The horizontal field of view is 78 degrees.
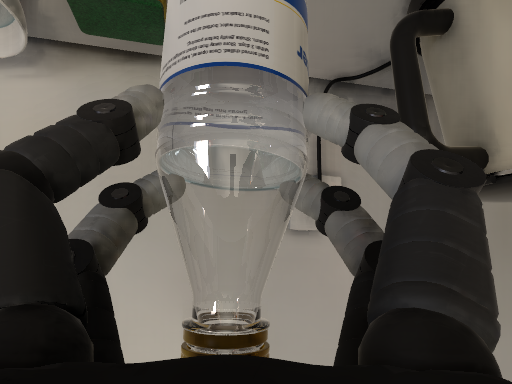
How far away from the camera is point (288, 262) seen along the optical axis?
0.444 metres

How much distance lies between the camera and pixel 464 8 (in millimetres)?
290

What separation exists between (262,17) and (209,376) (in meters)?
0.111

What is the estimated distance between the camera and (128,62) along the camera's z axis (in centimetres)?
45.3

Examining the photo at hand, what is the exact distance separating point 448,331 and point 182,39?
0.370 feet

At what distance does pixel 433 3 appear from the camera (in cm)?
32.3

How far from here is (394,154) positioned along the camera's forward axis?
8.8 centimetres

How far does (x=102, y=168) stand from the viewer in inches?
3.67

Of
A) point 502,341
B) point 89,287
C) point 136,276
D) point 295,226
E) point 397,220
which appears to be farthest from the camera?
point 502,341

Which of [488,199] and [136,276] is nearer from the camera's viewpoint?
[488,199]

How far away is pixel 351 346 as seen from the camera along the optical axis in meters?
0.081

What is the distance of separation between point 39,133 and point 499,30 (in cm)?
34.6

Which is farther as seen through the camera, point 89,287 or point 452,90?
point 452,90

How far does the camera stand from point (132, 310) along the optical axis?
1.277 ft

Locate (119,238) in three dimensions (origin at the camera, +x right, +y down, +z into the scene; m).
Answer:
(-0.049, 0.017, 0.112)

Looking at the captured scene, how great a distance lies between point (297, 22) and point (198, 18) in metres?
0.038

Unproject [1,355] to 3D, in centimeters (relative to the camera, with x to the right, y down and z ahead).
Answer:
(-3.2, 2.0, 3.9)

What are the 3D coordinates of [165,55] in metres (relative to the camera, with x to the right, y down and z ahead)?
(-0.034, -0.052, 0.119)

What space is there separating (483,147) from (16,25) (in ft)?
1.577

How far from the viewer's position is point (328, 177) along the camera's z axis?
0.475m

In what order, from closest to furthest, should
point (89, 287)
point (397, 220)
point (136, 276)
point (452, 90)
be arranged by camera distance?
point (397, 220) → point (89, 287) → point (452, 90) → point (136, 276)

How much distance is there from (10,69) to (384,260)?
0.529 m

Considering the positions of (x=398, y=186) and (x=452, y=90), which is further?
(x=452, y=90)
